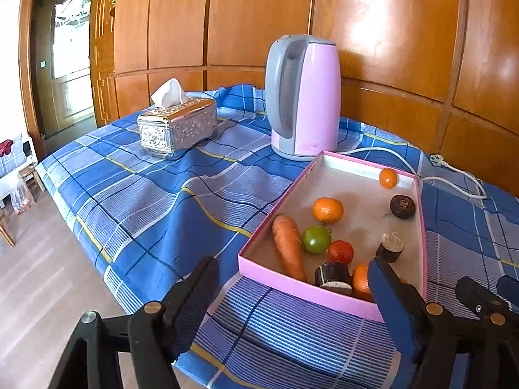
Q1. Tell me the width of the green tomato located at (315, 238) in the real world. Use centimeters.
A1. 3 cm

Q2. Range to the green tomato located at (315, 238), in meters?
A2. 0.26 m

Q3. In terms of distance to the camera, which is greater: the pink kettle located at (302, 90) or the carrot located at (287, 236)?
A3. the pink kettle

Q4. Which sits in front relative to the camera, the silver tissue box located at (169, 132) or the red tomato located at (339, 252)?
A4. the red tomato

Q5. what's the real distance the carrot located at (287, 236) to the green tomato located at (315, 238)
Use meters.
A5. 0.03 m

